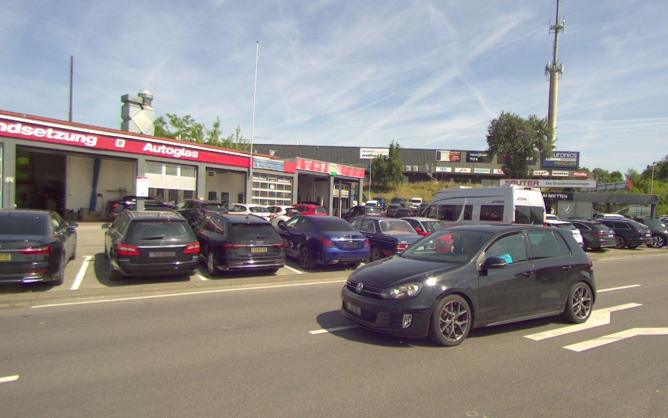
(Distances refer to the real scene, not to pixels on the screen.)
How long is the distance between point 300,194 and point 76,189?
72.8 ft

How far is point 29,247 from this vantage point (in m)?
7.42

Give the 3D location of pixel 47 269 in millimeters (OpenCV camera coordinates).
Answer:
(-5438, 1106, 7639)

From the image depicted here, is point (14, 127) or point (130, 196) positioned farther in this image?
point (130, 196)

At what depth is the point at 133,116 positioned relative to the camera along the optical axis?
111 feet

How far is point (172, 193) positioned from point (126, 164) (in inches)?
142

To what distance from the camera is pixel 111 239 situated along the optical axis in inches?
328

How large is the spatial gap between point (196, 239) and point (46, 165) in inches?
1130

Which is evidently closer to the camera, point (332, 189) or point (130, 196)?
point (130, 196)

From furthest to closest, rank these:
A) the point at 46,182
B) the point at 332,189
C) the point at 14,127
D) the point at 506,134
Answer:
the point at 506,134, the point at 332,189, the point at 46,182, the point at 14,127

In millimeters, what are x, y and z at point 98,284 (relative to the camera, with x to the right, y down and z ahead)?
(-4540, 1403, 7736)

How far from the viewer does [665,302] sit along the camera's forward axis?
7.27 m

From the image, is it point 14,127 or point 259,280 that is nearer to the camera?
point 259,280

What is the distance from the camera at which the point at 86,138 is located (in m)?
19.7

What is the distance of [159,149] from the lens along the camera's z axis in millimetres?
22674

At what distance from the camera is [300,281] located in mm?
9044

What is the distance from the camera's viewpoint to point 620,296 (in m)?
7.83

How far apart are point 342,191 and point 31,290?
126ft

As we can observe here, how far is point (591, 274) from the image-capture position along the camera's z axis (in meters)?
6.04

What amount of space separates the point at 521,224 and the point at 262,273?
10.1 metres

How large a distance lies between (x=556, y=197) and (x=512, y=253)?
3341 cm

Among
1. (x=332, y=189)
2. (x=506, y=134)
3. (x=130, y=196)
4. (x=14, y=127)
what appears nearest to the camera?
(x=14, y=127)

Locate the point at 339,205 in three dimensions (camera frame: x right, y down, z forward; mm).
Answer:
(562, -371, 40407)
